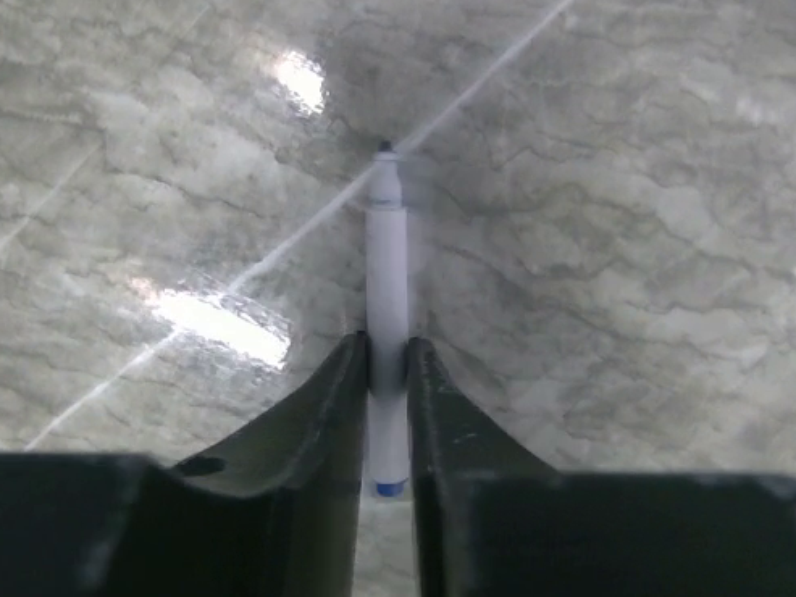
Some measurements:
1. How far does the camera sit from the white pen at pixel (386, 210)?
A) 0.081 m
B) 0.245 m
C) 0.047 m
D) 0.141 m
D
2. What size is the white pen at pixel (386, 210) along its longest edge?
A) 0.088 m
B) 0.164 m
A
